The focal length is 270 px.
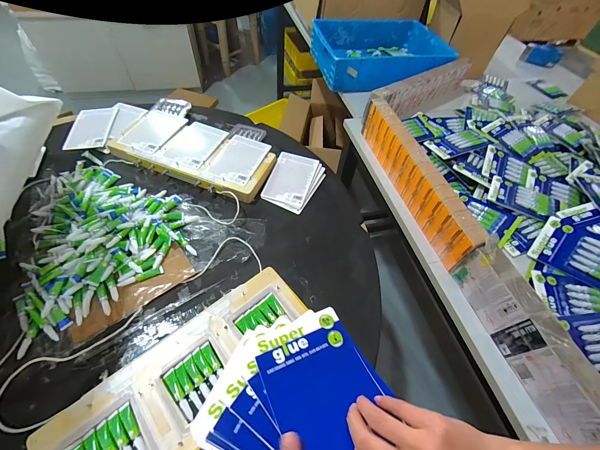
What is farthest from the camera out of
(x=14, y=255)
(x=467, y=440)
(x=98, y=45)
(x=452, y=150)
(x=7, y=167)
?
(x=98, y=45)

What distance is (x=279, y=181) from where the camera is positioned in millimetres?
734

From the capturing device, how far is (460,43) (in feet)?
3.875

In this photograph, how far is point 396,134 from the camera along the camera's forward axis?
0.715m

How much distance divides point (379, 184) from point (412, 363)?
84.5 cm

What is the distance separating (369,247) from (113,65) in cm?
251.0

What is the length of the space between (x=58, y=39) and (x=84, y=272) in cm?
231.1

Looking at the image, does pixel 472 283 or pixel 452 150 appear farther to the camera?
pixel 452 150

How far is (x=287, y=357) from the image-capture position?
316 mm

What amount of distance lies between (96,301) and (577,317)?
3.014 ft

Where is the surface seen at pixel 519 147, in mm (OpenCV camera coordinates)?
(663, -233, 824)

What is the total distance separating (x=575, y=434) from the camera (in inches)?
16.45

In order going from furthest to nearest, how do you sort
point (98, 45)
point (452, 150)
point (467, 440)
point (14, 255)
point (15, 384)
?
point (98, 45) > point (452, 150) > point (14, 255) > point (15, 384) > point (467, 440)

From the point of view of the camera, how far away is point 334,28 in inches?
46.00

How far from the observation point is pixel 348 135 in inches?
36.76

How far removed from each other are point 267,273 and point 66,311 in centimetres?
37.2

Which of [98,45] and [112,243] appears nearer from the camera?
[112,243]

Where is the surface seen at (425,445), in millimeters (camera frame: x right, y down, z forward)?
(100, 176, 218)

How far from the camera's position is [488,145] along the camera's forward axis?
78.9cm

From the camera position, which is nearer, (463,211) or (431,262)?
(463,211)

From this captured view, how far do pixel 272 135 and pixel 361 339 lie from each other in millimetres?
649

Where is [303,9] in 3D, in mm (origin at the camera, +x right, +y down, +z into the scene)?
(17, -1146, 1449)

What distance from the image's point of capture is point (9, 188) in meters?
0.486
